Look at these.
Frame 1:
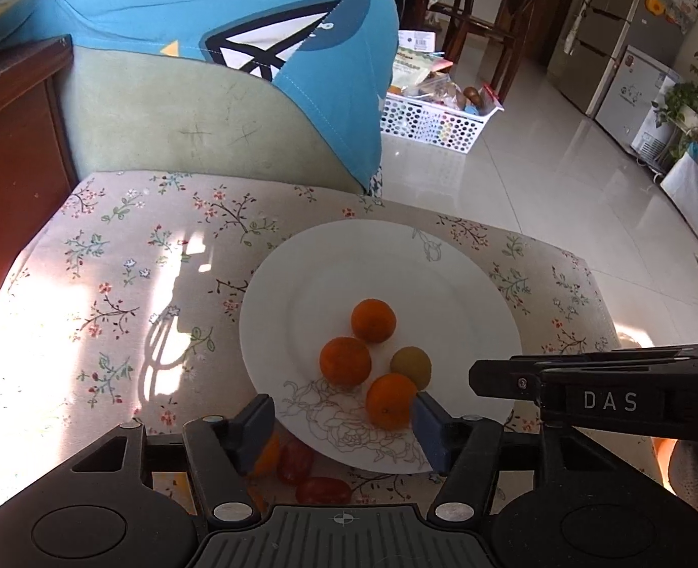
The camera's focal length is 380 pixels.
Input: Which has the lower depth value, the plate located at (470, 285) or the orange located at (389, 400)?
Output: the orange
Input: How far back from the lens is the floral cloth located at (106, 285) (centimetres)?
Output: roughly 25 centimetres
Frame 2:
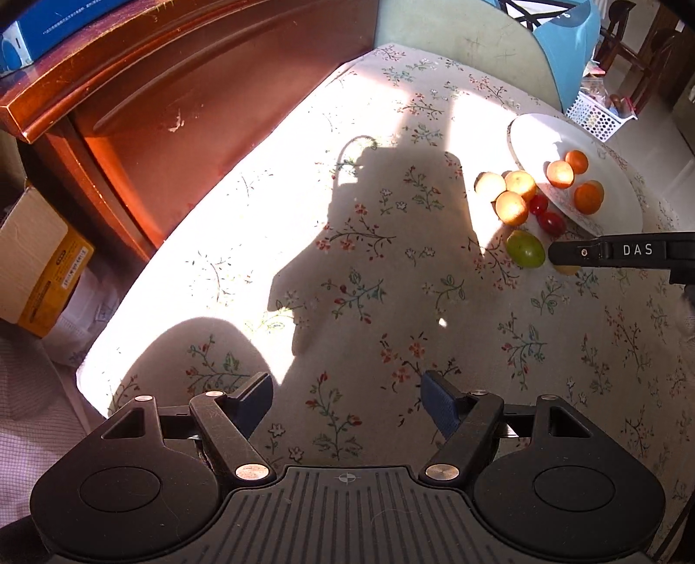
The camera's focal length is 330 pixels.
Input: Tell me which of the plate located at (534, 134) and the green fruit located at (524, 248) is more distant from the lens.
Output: the plate
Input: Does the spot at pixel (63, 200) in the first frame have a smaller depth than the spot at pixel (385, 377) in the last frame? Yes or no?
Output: no
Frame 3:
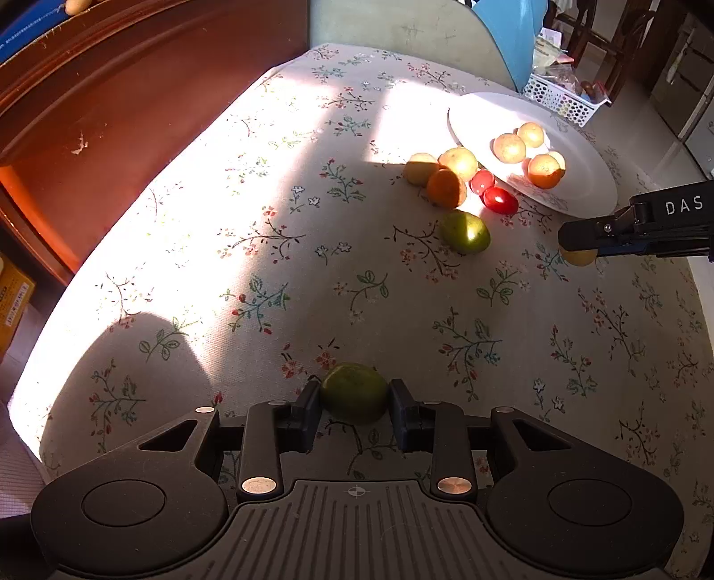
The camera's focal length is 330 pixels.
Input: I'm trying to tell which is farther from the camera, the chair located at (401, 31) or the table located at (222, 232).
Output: the chair
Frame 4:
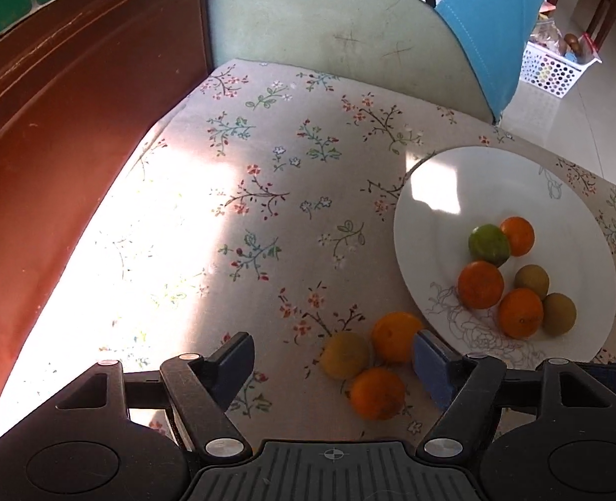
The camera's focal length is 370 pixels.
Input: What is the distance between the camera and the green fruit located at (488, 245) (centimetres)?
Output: roughly 23 centimetres
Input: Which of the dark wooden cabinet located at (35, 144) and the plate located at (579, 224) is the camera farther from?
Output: the plate
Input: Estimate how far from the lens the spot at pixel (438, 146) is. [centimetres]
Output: roughly 31 centimetres
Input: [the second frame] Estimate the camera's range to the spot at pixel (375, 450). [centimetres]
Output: roughly 18 centimetres
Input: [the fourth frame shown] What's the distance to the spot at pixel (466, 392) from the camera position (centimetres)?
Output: roughly 8 centimetres
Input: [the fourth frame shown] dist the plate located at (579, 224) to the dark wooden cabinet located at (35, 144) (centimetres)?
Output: roughly 43 centimetres
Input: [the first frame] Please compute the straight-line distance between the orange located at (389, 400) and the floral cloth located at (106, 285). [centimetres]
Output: roughly 22 centimetres
